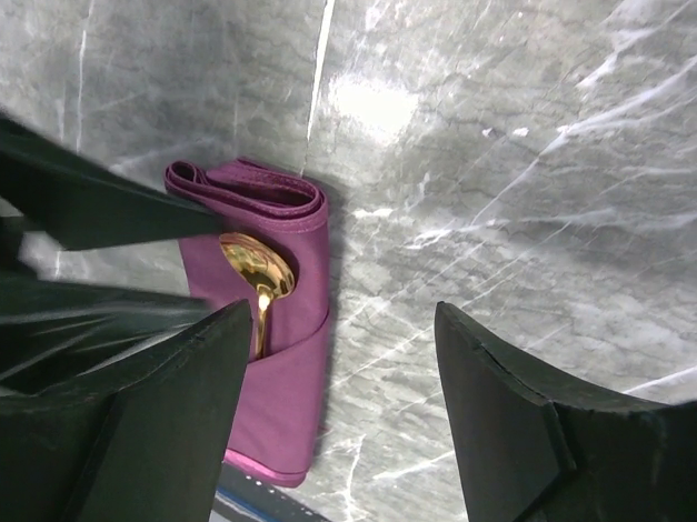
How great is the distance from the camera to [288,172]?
0.199 meters

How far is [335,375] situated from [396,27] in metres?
0.193

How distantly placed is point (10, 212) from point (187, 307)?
8.5 centimetres

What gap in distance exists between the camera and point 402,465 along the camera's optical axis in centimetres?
29.0

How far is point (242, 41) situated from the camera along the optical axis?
0.174m

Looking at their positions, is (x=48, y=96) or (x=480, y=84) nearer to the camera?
(x=480, y=84)

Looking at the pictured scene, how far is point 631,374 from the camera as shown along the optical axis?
18.3 centimetres

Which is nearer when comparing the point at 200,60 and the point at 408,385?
the point at 200,60

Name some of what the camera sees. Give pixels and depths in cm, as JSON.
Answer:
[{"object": "case", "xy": [299, 383], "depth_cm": 25.7}]

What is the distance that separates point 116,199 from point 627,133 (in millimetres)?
189

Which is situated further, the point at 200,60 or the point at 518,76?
the point at 200,60

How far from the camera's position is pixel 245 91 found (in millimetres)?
186

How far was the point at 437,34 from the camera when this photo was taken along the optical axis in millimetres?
144

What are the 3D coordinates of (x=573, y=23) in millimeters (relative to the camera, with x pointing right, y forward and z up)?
(67, 128, 71)

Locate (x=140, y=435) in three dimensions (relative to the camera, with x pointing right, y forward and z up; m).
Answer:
(-0.036, 0.076, -0.031)

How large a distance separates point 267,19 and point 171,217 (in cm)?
9.1

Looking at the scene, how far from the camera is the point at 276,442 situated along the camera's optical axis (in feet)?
0.971

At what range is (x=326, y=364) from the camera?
26.4cm
